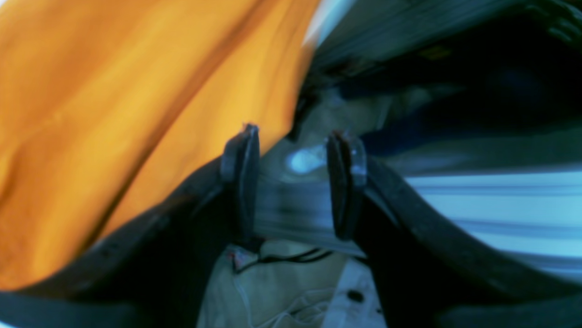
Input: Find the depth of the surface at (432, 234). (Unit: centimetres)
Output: 5.9 cm
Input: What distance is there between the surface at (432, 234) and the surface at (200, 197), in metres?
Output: 0.062 m
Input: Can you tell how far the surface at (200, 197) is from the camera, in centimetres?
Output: 7.4 cm
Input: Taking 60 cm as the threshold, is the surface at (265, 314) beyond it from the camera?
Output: Yep
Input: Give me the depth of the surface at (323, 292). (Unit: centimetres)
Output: 123.9 cm
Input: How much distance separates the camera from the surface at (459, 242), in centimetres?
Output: 5.6 cm
